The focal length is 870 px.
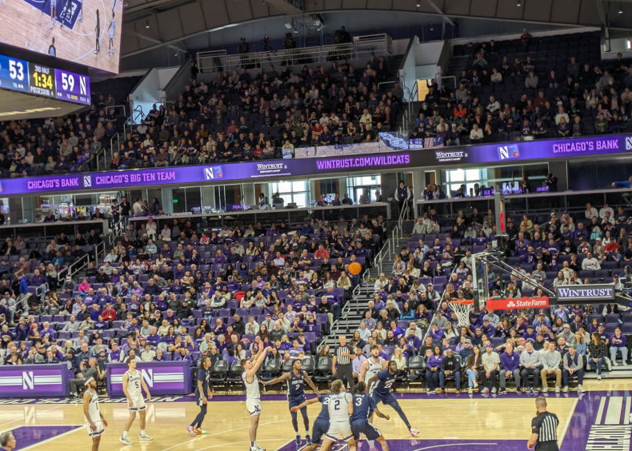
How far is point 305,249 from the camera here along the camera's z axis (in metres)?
31.5

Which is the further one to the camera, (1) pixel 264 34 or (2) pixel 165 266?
(1) pixel 264 34

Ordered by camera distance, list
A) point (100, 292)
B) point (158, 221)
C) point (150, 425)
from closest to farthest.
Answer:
1. point (150, 425)
2. point (100, 292)
3. point (158, 221)

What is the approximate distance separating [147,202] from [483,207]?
14.3 m

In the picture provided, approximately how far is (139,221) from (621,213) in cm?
1977

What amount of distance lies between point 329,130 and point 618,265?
40.7 feet

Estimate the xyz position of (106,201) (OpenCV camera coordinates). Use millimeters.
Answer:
(-9404, -1055, 38931)

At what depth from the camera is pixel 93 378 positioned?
15.8m

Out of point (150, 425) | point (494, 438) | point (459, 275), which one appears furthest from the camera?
point (459, 275)

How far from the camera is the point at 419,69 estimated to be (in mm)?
39123

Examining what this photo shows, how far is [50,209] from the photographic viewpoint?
38.8 meters

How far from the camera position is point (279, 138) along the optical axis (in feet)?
115

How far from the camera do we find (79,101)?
1620 cm

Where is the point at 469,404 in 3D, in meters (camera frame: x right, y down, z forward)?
(3.61, 4.21, 20.34)

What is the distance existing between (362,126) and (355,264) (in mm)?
6602

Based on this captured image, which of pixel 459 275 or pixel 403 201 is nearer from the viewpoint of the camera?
pixel 459 275

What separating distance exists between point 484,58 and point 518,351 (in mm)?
18149

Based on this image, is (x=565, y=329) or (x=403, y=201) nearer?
(x=565, y=329)

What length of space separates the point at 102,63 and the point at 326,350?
35.2 ft

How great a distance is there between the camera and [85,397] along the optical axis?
15727 mm

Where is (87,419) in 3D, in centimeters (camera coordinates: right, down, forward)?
(-406, 345, 1540)

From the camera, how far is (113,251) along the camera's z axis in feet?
114

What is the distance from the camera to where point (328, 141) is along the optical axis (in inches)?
1302
